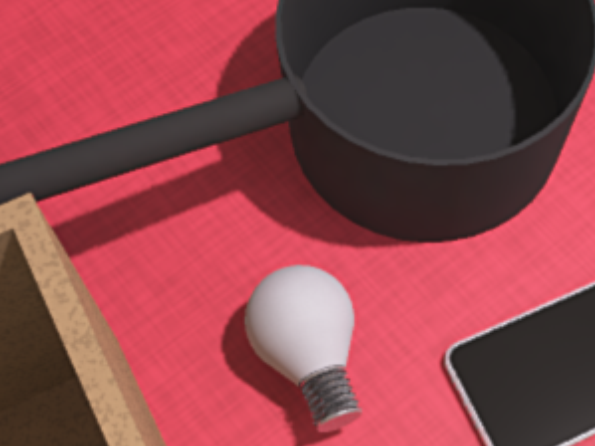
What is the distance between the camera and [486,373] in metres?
0.554

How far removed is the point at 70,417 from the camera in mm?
561

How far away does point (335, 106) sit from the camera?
637 millimetres

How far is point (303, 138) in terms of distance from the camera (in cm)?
57.4
